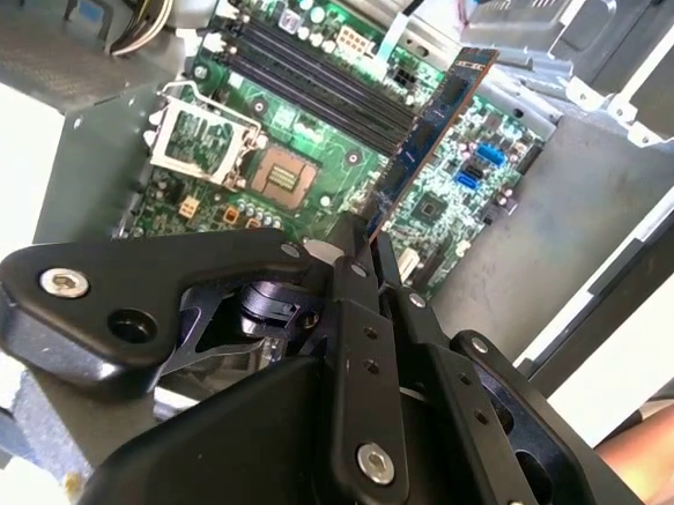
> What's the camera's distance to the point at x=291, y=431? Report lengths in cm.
7 cm.
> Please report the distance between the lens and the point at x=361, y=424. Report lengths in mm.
68 mm.
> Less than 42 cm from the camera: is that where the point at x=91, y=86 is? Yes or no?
Yes.
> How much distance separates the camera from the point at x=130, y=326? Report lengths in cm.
7 cm.
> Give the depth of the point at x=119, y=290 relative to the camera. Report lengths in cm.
7 cm.
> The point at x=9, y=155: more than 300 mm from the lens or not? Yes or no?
No.
